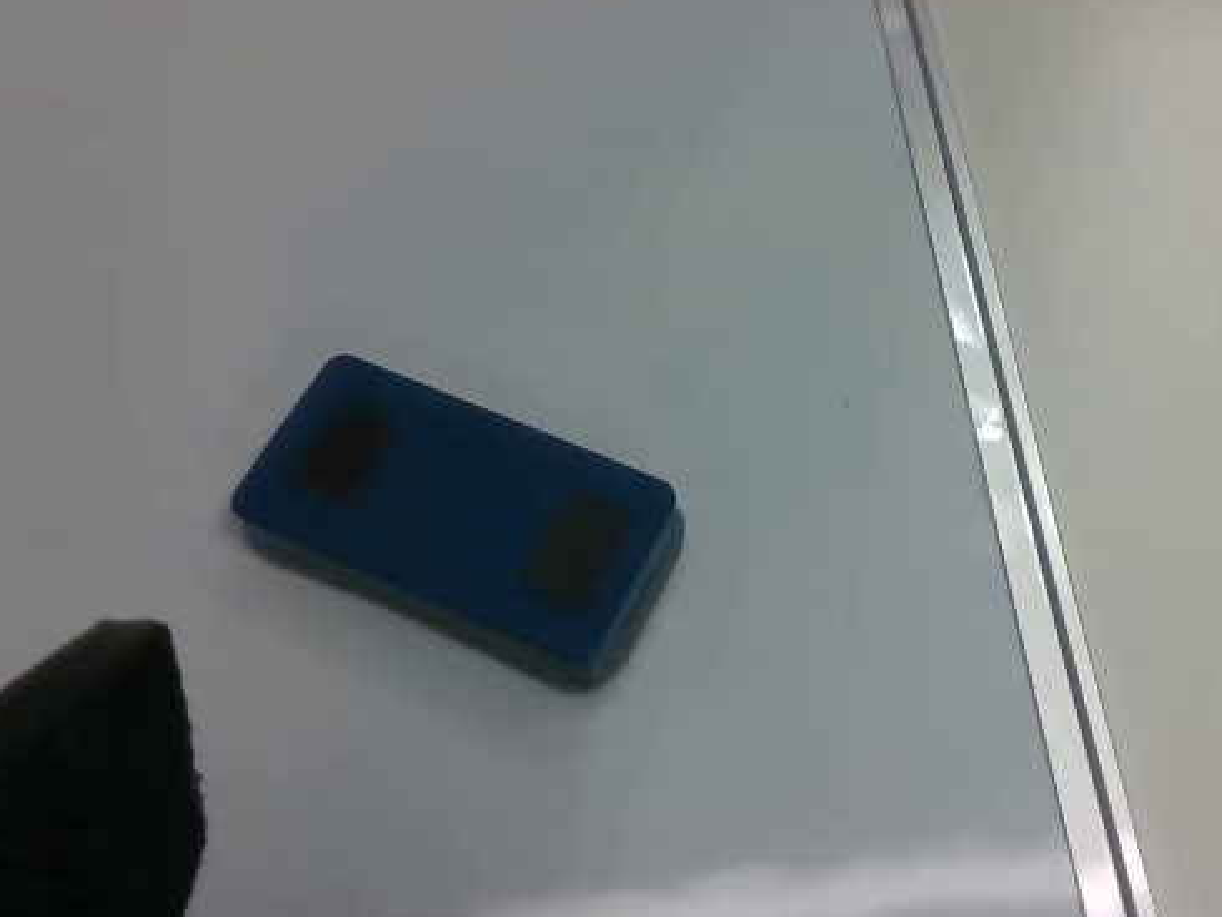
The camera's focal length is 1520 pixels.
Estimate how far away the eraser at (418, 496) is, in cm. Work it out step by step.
True span ~ 11.1 cm
Endpoints: (277, 433), (653, 603)
Span in pixels = sqrt((653 - 277)**2 + (603 - 433)**2) = 413 px
Distance = focal length * true span / span in pixels = 1520 * 11.1 / 413 = 40.9 cm
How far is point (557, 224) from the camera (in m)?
0.487
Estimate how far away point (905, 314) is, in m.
0.471
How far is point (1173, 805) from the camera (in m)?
0.390
